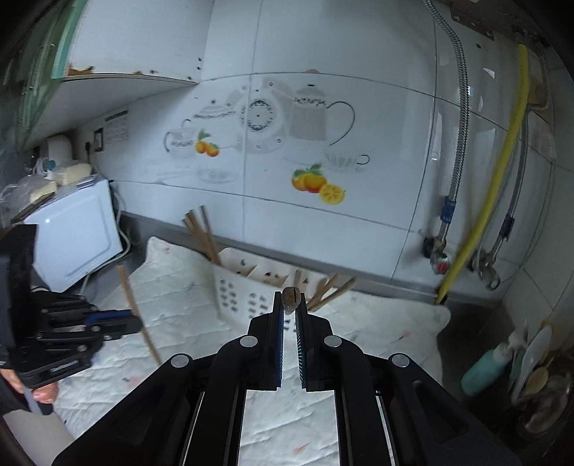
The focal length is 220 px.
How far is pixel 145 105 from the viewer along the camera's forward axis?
15.97 inches

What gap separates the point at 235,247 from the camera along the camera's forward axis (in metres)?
0.480

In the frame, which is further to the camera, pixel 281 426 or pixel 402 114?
pixel 402 114

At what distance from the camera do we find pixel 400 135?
0.971ft

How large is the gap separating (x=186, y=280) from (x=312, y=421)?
428 mm

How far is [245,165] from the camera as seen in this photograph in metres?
0.407

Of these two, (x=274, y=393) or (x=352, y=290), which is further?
(x=352, y=290)

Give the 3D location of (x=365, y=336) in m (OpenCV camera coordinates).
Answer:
(0.162, 0.192, 0.410)

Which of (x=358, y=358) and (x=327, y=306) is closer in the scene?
(x=358, y=358)

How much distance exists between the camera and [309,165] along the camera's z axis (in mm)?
371

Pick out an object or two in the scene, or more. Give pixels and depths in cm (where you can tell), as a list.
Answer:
- teal bottle (484, 372)
- holder (244, 292): 35.3 cm
- yellow hose (498, 179)
- white appliance (79, 232)

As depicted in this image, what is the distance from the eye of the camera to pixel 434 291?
14.94 inches

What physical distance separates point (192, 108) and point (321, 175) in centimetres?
31.6

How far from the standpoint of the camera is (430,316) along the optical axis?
0.372m

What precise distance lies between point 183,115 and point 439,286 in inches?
26.34

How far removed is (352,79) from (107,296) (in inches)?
27.67

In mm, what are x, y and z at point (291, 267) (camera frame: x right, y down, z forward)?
(8, 40, 376)

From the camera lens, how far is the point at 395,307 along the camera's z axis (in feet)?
1.292
